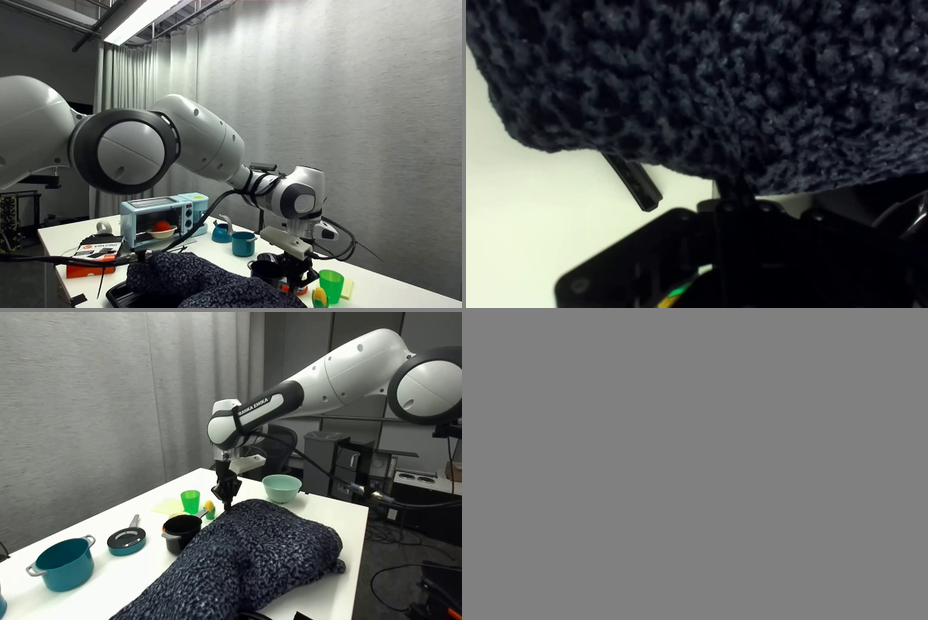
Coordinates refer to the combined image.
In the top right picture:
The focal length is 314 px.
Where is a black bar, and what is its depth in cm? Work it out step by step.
Pixel: (633, 181)
Opposite edges: (623, 184), (644, 169)
Apparent size = sqrt((644 - 623)^2 + (184 - 169)^2) = 26 px
Actual size ≈ 2.1 cm
Depth = focal length * actual size / apparent size = 314 * 2.1 / 26 = 25.4 cm
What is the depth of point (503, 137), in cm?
24.8
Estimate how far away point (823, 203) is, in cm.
26.3
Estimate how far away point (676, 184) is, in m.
0.267
